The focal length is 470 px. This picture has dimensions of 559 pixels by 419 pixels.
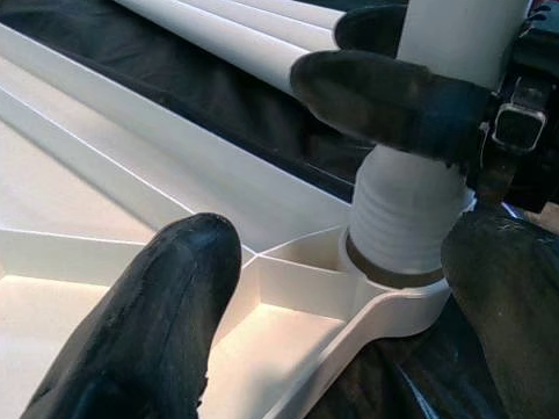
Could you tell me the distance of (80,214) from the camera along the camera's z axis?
0.237 m

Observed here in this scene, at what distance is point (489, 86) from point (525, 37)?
1.8 cm

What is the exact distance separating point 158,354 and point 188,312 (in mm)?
11

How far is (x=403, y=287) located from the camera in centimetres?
18.4

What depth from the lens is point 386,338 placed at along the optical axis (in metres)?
0.191

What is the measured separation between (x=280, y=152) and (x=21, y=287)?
0.510ft

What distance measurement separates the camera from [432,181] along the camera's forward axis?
0.522ft

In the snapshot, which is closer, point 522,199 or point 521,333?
point 521,333

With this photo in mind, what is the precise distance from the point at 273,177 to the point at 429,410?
0.429ft

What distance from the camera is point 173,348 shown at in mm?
65

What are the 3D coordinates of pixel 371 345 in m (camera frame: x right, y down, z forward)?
(0.038, 0.056, 0.189)

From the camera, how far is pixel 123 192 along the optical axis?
0.243m

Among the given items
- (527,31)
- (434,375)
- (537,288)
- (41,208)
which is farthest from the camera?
(41,208)

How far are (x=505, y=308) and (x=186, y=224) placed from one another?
5.8cm

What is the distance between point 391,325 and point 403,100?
0.316 ft

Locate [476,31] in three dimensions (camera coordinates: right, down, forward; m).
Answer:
(0.057, -0.052, 0.132)

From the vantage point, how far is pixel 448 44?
137 mm

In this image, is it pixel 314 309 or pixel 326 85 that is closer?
pixel 326 85

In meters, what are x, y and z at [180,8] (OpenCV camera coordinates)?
(-0.088, -0.180, 0.425)

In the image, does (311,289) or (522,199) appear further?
(311,289)

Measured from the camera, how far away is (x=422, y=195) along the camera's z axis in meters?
0.164

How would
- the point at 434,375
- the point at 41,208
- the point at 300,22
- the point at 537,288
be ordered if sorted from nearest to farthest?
the point at 537,288 → the point at 434,375 → the point at 41,208 → the point at 300,22

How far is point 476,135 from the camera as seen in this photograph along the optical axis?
0.129 meters
